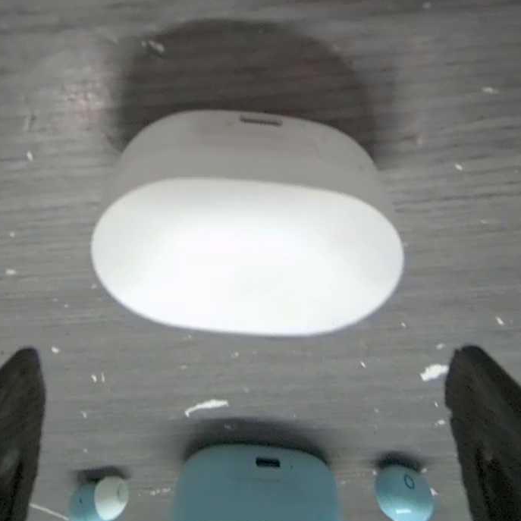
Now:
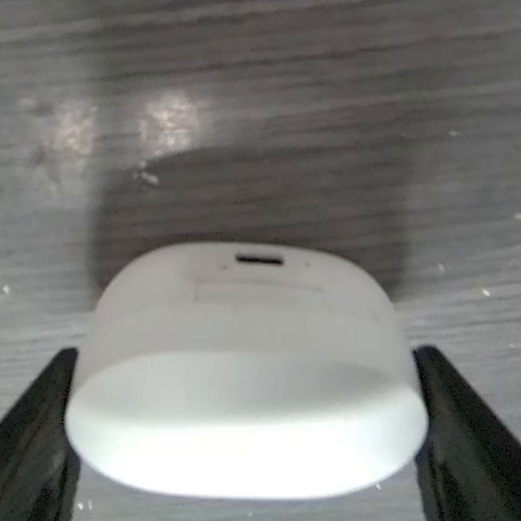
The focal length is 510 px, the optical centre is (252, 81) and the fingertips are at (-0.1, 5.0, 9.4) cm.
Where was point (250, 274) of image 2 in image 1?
[252, 129]
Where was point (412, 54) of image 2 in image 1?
out of view
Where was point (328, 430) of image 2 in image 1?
[319, 264]
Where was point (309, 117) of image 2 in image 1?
out of view
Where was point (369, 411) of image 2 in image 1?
[355, 247]
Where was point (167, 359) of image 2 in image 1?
[174, 189]
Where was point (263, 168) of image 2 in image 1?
[257, 38]
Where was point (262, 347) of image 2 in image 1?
[256, 181]
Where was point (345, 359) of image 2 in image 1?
[334, 196]
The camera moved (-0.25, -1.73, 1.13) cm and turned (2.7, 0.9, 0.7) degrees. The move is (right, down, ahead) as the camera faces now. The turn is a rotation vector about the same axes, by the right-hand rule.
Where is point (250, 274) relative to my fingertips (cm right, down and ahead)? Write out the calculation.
Same point in image 1: (252, 129)
Lens distortion: small
Corrected for the turn = (252, 129) rotated by (-2.7, -0.9, -0.7) degrees = (245, 153)
Shift in y = 153 − 274 = -121 px
Pixels from centre = 153 − 81 = 72 px
Depth = (focal length × move down − pixels from centre × move ahead) / shift = (510 × (-1.73) − 72 × 1.13) / (-121) = (-882.3 − 81.36) / (-121) = -963.66 / (-121) = 8.0 cm
Right of the camera ≈ 0.0 cm
Down from the camera ≈ 2.8 cm
From the fingertips = (right, down, depth) − fingertips = (0.0, 2.8, 8.0) − (-0.1, 5.0, 9.4) = (0.1, -2.2, -1.4) cm
Is that point where the fingertips would close? no
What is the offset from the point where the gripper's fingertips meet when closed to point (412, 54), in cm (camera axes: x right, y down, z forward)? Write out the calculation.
Same point in image 1: out of view, so can't triangulate
Depth ≈ 7.8 cm
Right of the camera = (x − centre x) × depth / focal length = (412 − 252) × 7.8 / 510 = 2.4 cm
Down from the camera = (y − centre y) × depth / focal length = (54 − 81) × 7.8 / 510 = -0.4 cm
From the fingertips = (right, down, depth) − fingertips = (2.4, -0.4, 7.8) − (-0.1, 5.0, 9.4) = (2.5, -5.4, -1.6) cm
Is that point where the fingertips would close? no
